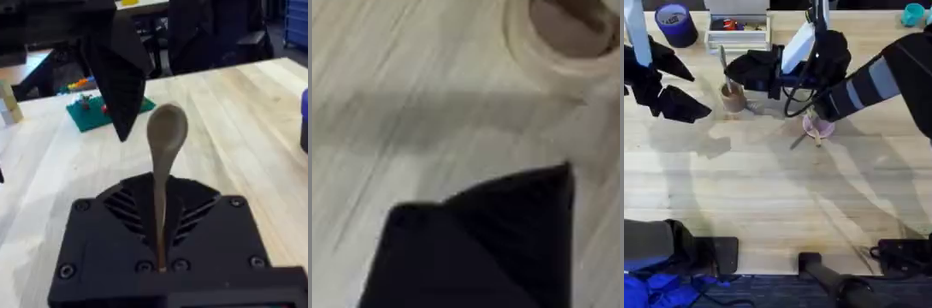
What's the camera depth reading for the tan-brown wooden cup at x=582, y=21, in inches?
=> 12.1
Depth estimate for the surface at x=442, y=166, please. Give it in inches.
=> 12.9
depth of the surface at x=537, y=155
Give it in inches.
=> 12.8
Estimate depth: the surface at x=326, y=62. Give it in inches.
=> 13.0
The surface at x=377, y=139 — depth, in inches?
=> 13.0
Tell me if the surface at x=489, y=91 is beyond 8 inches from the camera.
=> Yes
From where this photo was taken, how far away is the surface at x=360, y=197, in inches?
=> 13.0
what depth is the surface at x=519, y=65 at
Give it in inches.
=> 12.8
